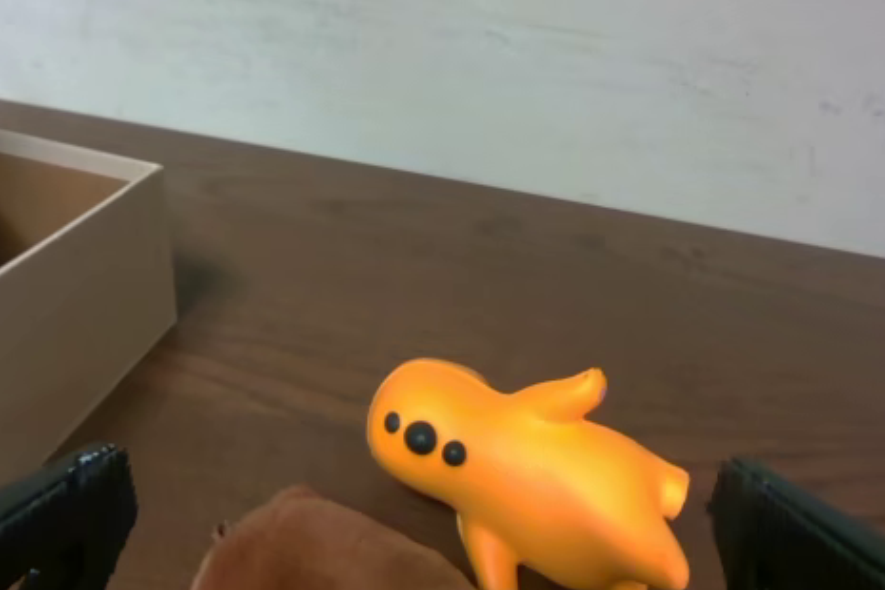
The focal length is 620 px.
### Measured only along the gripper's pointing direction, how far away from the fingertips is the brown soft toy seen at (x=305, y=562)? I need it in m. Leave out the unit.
0.066

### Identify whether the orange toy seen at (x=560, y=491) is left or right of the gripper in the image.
right

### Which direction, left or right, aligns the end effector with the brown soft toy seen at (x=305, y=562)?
left

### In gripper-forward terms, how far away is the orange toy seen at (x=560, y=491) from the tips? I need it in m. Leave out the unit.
0.108

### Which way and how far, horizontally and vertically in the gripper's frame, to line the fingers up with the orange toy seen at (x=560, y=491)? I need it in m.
right: 0.054, then down: 0.103

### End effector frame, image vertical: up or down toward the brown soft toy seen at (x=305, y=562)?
down

